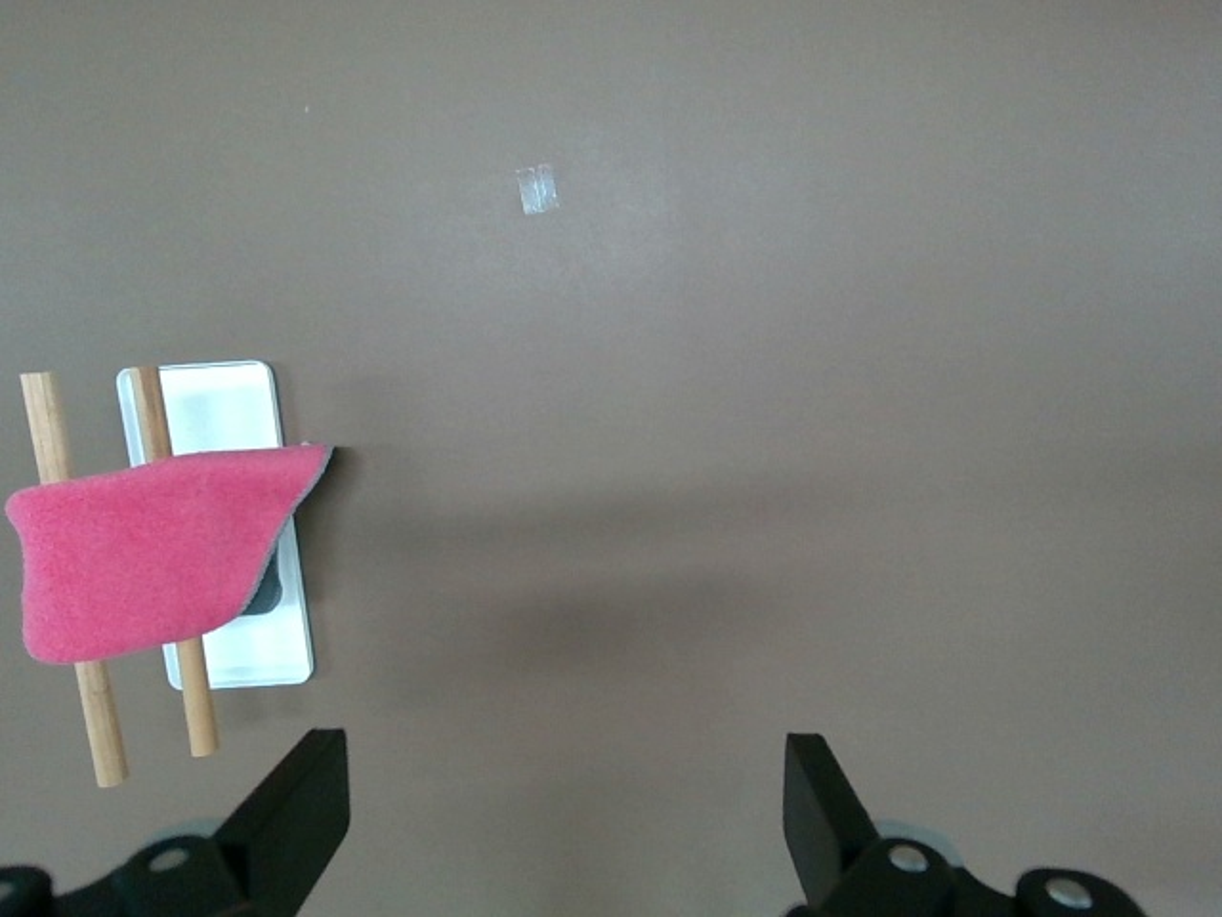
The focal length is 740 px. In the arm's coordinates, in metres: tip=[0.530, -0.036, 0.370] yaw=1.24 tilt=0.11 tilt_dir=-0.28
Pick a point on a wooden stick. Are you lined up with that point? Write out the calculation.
Wooden stick: pixel (44, 409)
Spot straight below the gripper: (599, 452)
Offset right in the image ≈ -0.292 m
Offset up in the image ≈ 0.053 m
Image right, in the arm's axes = (cos(yaw), sin(yaw)) = (cos(1.24), sin(1.24)) = (0.325, 0.946)
Image up, in the arm's axes = (-sin(yaw), cos(yaw)) = (-0.946, 0.325)
Move = offset right × image right + offset up × image up = -0.292 × (0.325, 0.946) + 0.053 × (-0.946, 0.325) = (-0.145, -0.259) m
New position = tip + move = (0.530, -0.036) + (-0.145, -0.259) = (0.385, -0.295) m
Distance to move = √((-0.145)² + (-0.259)²) = 0.297 m
Lined up (within 0.02 m)? 0.297 ≥ 0.02, so no
